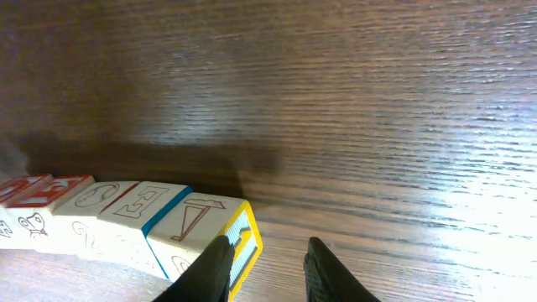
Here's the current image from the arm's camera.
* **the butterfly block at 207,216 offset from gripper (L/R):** left: 25 mm
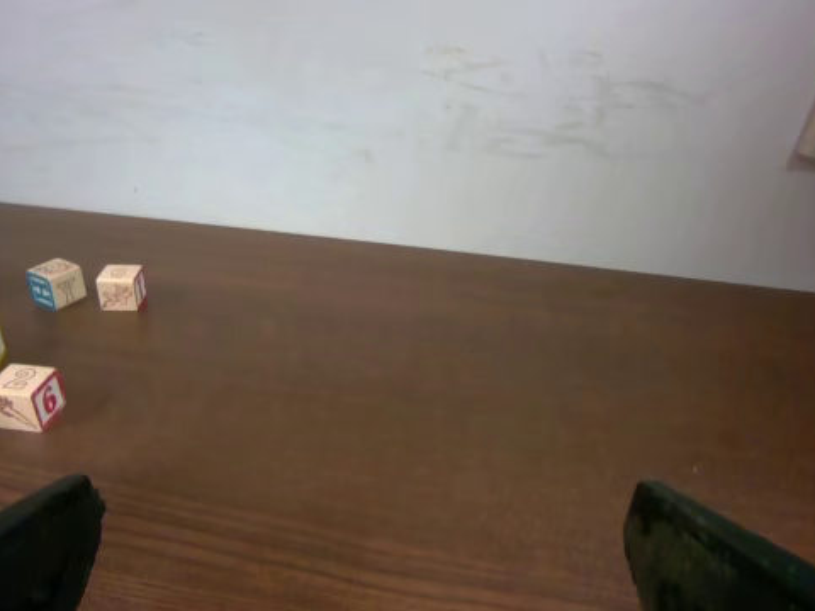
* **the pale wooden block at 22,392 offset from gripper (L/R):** left: 202 mm
